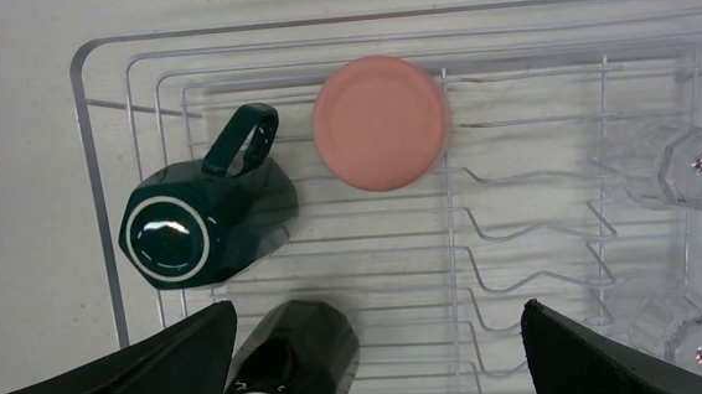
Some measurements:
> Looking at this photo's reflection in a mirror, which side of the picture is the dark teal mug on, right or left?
Right.
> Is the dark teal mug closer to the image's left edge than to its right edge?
Yes.
